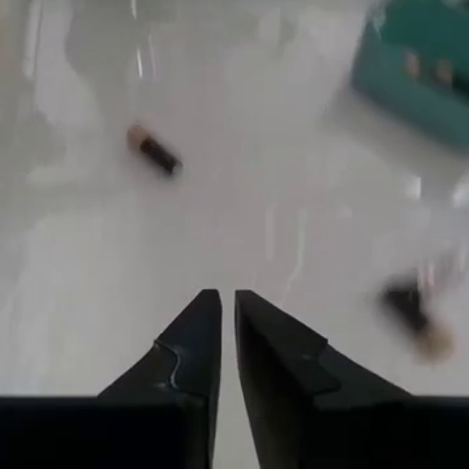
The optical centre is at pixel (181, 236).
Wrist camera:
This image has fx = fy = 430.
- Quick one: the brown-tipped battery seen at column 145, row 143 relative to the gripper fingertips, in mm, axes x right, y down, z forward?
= (-39, -86, 198)
